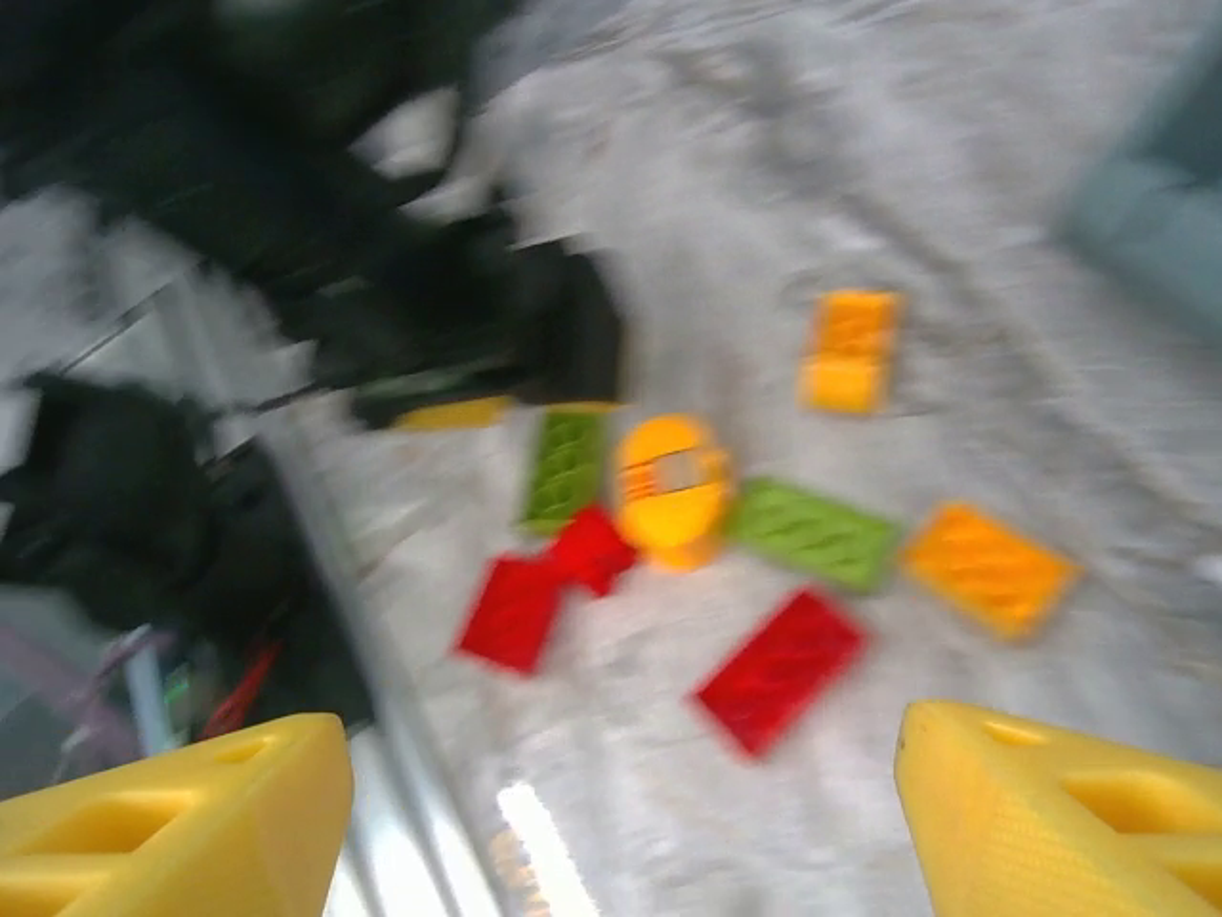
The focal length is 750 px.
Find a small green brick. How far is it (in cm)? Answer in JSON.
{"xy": [812, 533], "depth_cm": 30.8}
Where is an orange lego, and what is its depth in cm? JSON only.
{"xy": [995, 574], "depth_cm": 26.8}
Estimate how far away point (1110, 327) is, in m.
0.32
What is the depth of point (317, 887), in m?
0.09
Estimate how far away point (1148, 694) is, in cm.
25.4
